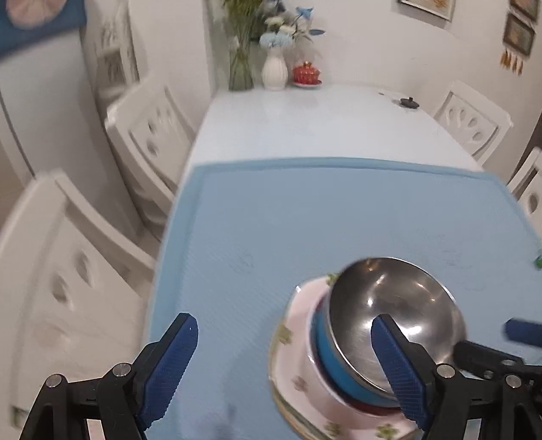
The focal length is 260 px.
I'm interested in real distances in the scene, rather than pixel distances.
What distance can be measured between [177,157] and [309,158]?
0.345 meters

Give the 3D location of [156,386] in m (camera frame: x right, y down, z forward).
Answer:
(-0.039, 0.053, 0.067)

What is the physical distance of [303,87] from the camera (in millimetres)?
883

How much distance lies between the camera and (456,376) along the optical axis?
0.058 meters

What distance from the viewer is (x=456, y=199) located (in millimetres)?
433

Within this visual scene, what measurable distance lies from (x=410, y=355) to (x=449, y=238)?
1.255ft

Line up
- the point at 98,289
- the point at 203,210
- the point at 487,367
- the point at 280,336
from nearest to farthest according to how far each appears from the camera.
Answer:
1. the point at 487,367
2. the point at 280,336
3. the point at 98,289
4. the point at 203,210

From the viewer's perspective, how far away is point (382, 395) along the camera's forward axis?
11.5 cm

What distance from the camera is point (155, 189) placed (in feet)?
1.661

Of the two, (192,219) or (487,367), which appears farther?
(192,219)

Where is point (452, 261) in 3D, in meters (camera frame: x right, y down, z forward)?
(0.282, 0.059, 0.333)

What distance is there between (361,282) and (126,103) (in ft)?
1.722

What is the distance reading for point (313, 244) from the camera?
36.1 cm

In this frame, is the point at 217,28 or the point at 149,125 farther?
the point at 217,28

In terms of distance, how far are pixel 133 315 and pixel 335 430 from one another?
349 millimetres

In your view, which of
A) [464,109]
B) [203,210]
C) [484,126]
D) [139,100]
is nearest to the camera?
[203,210]

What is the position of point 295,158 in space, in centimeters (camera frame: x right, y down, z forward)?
(4.8, -12.2, 50.7)

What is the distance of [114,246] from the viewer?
14.98 inches

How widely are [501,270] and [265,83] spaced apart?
88.5 centimetres

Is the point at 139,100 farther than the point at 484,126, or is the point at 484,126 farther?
the point at 484,126

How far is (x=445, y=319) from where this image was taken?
0.163m

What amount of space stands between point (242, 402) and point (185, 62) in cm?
87.3

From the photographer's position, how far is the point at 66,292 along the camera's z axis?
0.859ft
